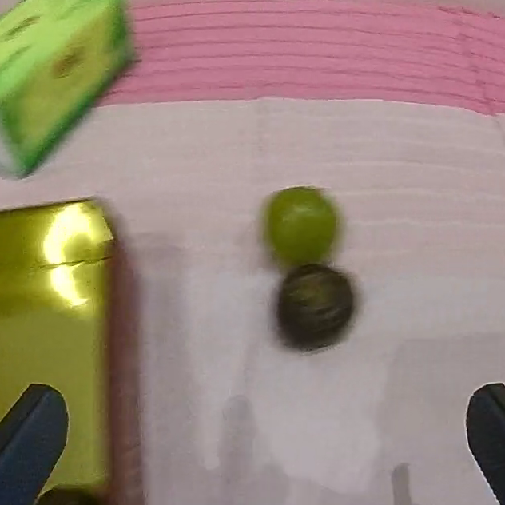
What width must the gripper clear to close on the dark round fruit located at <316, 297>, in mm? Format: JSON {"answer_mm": 33}
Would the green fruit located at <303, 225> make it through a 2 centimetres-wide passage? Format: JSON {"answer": false}
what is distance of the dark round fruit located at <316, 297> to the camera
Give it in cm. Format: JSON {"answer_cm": 20.4}
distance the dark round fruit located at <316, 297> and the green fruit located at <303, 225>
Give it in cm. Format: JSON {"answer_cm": 3.4}
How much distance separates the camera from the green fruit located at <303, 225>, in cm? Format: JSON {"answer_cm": 21.8}
